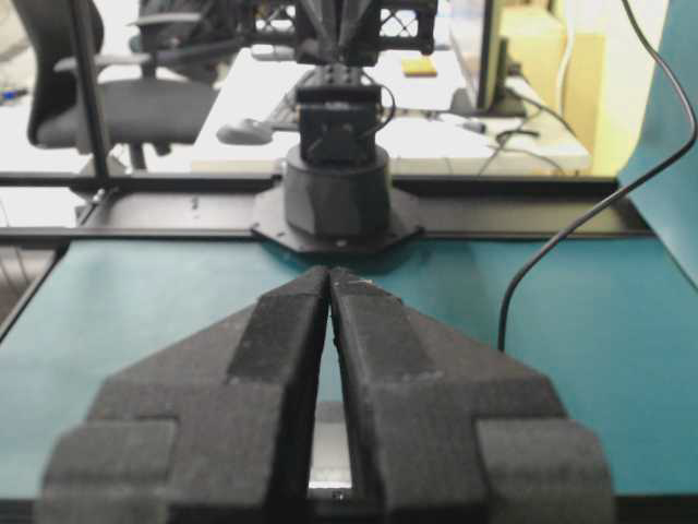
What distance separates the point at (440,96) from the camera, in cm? 128.8
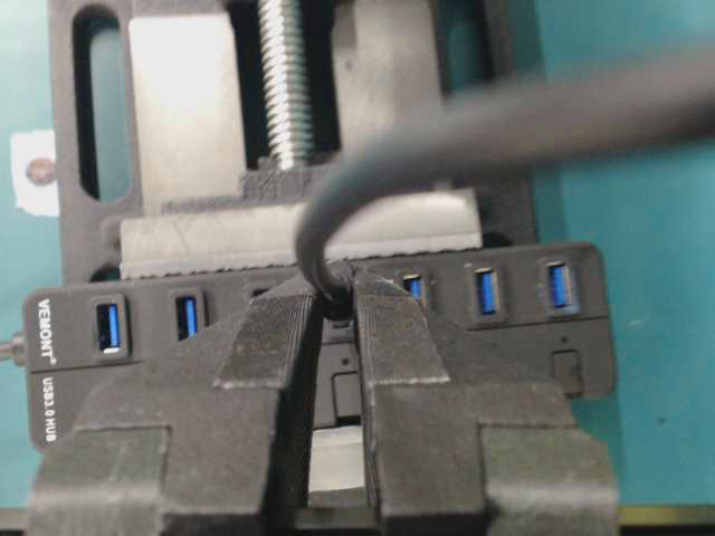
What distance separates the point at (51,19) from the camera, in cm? 25.1
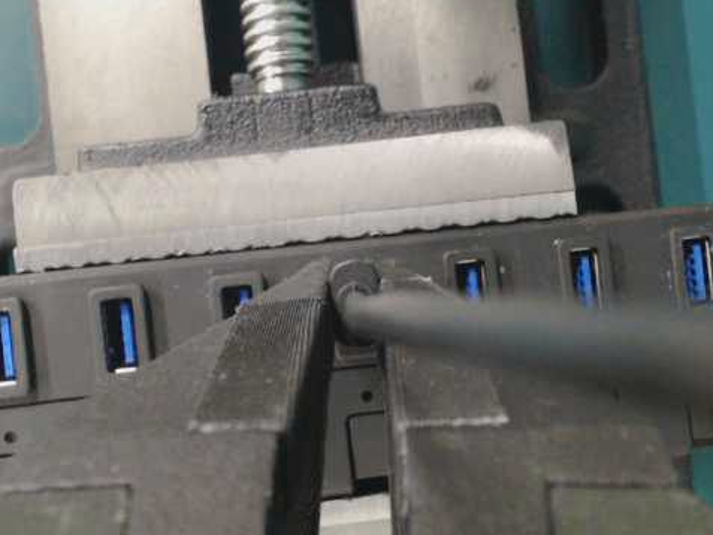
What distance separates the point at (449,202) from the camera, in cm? 17.7
